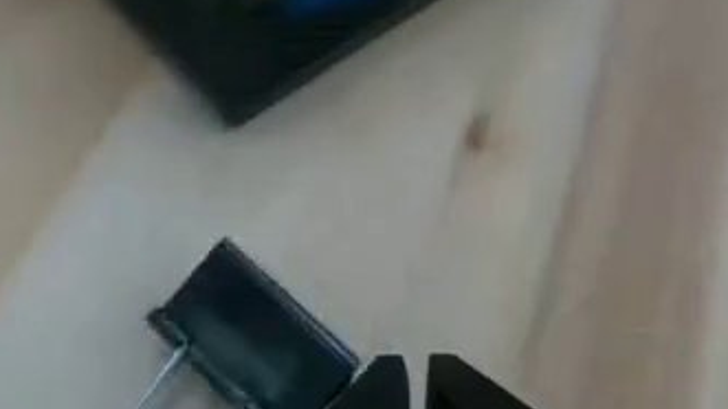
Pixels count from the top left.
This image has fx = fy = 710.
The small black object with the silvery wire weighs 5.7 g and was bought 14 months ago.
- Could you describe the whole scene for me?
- A pale wooden surface with visible grain and a small brown knot fills most of the view. A small black object with a thin silvery wire, which looks like a binder clip, lies near the bottom, next to the dark tips of the gripper. The corner of a larger dark object shows at the top, and the picture is rather blurry.
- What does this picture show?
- It shows a blurry close view of a pale wooden surface with a small black clip-like object near a gripper's dark tips and part of a larger dark object at the top.
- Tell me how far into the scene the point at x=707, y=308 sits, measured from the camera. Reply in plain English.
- The camera is 15.3 centimeters from the point at x=707, y=308.
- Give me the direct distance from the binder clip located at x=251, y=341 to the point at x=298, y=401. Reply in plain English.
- Approximately 1.4 centimeters.
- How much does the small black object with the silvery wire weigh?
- 5.7 g
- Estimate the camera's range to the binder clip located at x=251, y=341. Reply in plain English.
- Roughly 12.7 centimeters.
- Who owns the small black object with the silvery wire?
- The photo can't tell me that.
